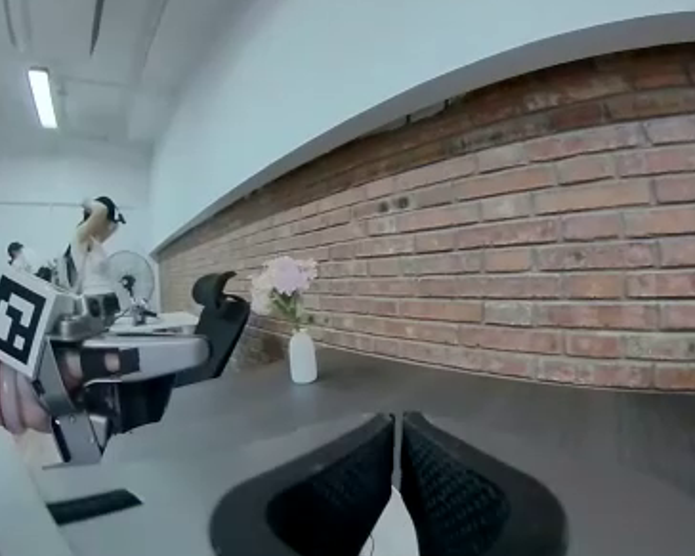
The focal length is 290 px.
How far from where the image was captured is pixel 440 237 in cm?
68.9

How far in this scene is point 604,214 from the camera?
406 millimetres

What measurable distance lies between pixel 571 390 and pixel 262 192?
4.736 ft

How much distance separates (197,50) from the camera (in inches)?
82.51

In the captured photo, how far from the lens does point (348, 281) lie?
95.2 cm

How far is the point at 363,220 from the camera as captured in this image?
0.89m

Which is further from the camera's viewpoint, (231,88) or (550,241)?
(231,88)

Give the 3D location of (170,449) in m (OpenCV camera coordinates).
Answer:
(-0.297, 0.275, 0.408)

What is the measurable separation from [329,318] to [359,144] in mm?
607

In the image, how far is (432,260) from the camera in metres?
0.71

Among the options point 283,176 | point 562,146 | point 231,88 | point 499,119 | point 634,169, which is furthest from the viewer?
point 231,88

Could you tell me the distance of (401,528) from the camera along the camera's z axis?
0.727 feet

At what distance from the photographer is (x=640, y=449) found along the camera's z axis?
22.8cm

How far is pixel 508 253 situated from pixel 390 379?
0.41 m

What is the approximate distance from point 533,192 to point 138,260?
14.181 feet

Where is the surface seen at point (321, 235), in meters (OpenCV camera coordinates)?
(-0.096, -0.153, 1.051)

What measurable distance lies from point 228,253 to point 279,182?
0.72m

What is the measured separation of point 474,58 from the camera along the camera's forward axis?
0.45 metres

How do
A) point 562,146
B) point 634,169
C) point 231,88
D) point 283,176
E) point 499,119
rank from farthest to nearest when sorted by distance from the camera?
1. point 231,88
2. point 283,176
3. point 499,119
4. point 562,146
5. point 634,169

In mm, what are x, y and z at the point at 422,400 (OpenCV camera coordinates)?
(143, 244, 530)

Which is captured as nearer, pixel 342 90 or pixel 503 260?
pixel 503 260

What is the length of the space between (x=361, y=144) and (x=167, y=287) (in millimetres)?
3685

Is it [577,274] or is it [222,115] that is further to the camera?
[222,115]
